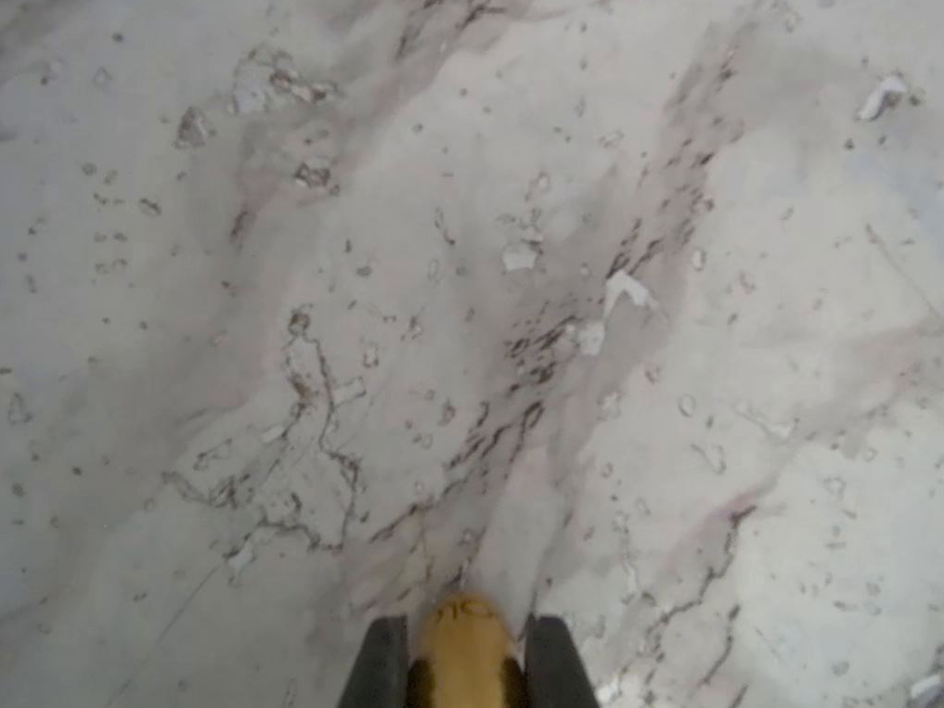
What distance is the gold cap at (466, 698) from the robot's fingertips in centimetres? Return JSON.
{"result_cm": 1.9}
